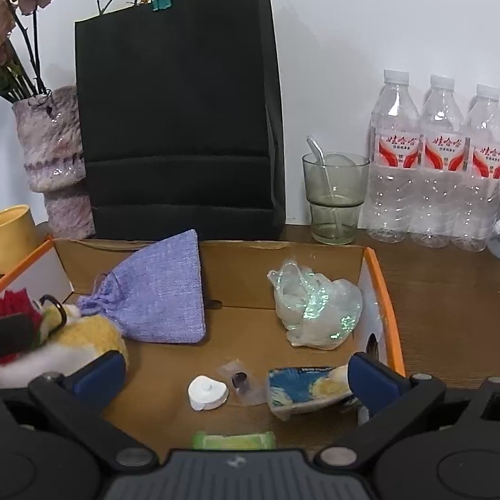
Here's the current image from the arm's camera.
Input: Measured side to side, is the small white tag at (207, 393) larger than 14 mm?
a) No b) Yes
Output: b
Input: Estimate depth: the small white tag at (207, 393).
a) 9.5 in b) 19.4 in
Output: a
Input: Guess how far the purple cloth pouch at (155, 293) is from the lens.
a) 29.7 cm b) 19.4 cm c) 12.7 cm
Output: a
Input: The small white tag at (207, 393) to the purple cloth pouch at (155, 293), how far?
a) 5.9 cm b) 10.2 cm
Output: b
